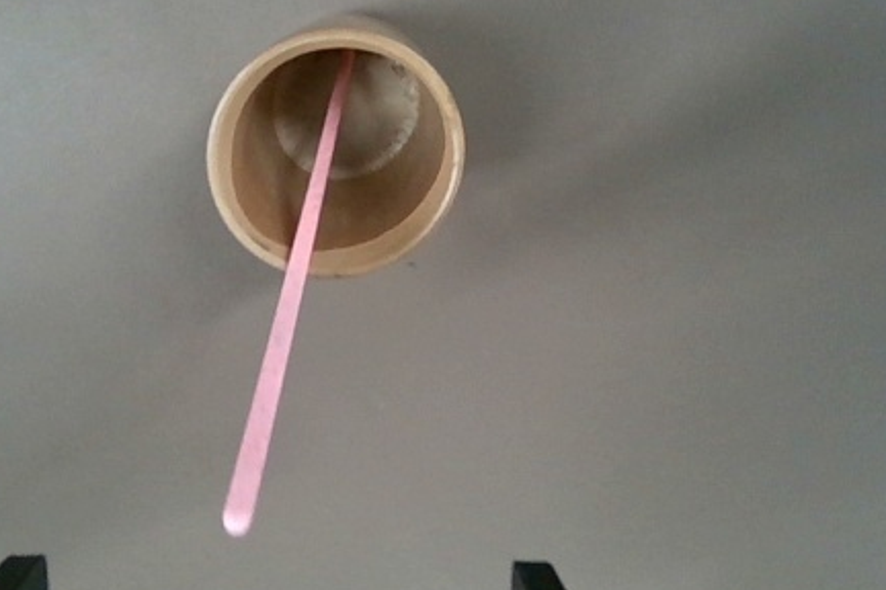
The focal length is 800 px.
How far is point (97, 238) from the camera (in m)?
0.404
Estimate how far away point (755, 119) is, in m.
0.366
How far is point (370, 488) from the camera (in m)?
0.453
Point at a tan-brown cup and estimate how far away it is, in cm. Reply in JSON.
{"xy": [400, 130], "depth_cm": 36.4}
